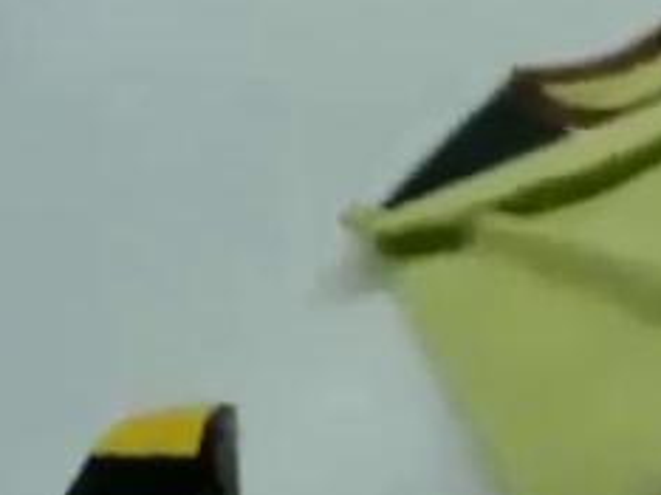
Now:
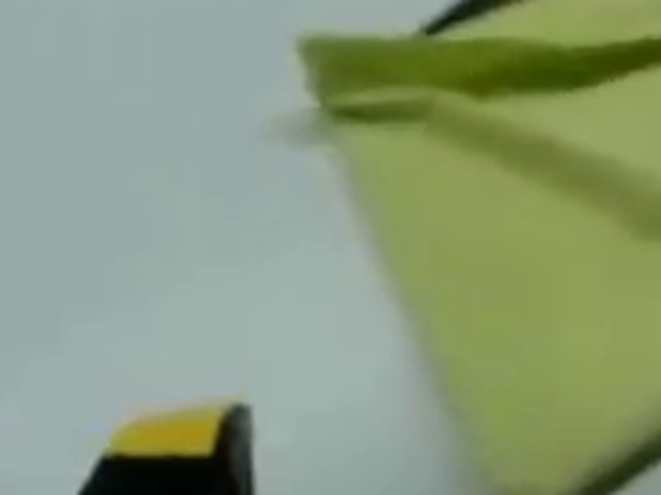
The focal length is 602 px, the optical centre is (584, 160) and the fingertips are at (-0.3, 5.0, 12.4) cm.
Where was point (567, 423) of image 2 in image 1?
[596, 490]
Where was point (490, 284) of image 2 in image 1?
[523, 382]
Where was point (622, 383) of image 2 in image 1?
[643, 454]
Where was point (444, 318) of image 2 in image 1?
[485, 413]
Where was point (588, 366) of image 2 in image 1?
[613, 442]
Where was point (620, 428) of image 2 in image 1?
[644, 491]
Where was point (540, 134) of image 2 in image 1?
[559, 243]
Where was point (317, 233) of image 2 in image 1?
[366, 356]
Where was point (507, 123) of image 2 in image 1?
[528, 236]
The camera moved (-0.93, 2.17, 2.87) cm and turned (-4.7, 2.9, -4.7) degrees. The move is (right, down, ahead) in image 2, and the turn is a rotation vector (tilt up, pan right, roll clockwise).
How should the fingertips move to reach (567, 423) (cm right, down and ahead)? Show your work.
In image 1: (596, 490)
Lens distortion: significant, but it mostly cancels in the depth
Corrected for the turn = (596, 490) rotated by (4.7, -2.9, 4.7) degrees = (542, 428)
Disparity in x = 542 − 567 = -25 px
Pixels from centre = 542 − 584 = -42 px
Depth = (focal length × move right − pixels from centre × move ahead) / disparity = (602 × (-0.93) − (-42) × 2.87) / (-25) = (-559.86 − (-120.54)) / (-25) = -439.32 / (-25) = 17.6 cm
Right of the camera ≈ -0.5 cm
Down from the camera ≈ 8.2 cm
Offset = (right, down, depth) − fingertips = (-0.5, 8.2, 17.6) − (-0.3, 5.0, 12.4) = (-0.2, 3.2, 5.2) cm
Between the fingers? no
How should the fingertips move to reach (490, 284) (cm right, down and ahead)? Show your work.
In image 1: (523, 382)
Lens distortion: too large to triangulate
Depth by eye ≈ 19.4 cm
Right of the camera = (x − centre x) × depth / focal length = (490 − 584) × 19.4 / 602 = -3.0 cm
Down from the camera = (y − centre y) × depth / focal length = (284 − 160) × 19.4 / 602 = 4.0 cm
Offset = (right, down, depth) − fingertips = (-3.0, 4.0, 19.4) − (-0.3, 5.0, 12.4) = (-2.7, -1.0, 7.0) cm
Between the fingers? no
